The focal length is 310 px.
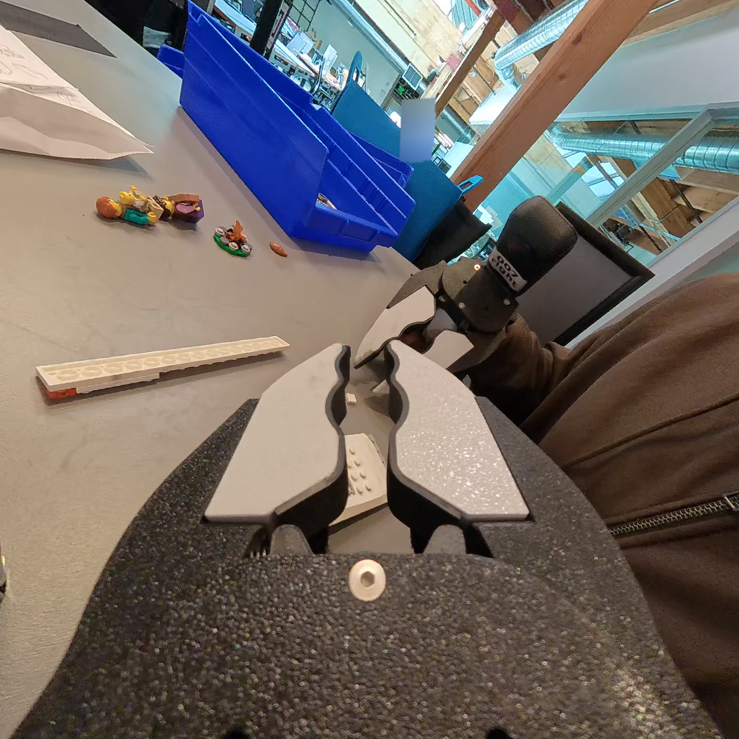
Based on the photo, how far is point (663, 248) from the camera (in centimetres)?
390.7

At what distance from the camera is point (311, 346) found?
261 mm

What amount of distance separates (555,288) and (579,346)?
38.3cm

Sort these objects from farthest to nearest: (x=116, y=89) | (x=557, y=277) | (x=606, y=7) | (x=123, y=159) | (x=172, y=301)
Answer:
(x=606, y=7) > (x=557, y=277) > (x=116, y=89) > (x=123, y=159) > (x=172, y=301)

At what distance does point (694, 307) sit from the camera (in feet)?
0.93

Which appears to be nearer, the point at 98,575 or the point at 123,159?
the point at 98,575

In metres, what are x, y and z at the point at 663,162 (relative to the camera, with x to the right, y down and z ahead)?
(2.186, -1.541, 2.306)

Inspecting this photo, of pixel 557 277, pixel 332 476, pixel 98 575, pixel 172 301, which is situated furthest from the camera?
pixel 557 277

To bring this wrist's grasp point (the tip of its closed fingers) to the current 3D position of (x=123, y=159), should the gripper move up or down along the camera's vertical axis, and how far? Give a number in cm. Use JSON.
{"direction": "up", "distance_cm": 16.9}

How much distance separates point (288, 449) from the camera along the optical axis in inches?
3.06

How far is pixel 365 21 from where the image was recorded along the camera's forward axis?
464.4 centimetres

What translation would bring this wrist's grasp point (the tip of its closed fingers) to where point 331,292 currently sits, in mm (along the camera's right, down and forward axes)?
(-41, -76, 202)

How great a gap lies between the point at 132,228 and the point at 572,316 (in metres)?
0.79

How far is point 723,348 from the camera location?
24.3 centimetres

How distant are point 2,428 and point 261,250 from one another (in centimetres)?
24.2

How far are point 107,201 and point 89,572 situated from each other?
0.22 metres

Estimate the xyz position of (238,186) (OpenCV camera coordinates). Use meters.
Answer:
(-0.156, -0.218, 0.369)

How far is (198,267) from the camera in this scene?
0.776 ft

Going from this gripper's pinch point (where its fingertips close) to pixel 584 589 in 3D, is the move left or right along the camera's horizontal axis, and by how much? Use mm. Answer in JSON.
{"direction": "right", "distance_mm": 37}

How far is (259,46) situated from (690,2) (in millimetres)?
4294

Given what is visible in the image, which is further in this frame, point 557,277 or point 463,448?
point 557,277

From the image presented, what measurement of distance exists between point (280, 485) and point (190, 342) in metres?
0.16

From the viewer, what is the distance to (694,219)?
371.3cm

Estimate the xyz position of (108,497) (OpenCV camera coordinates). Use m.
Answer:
(-0.101, 0.050, 0.120)

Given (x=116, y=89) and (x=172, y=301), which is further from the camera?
(x=116, y=89)

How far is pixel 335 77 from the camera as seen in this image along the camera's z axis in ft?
15.68

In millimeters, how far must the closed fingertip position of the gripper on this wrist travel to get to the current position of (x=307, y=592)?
106
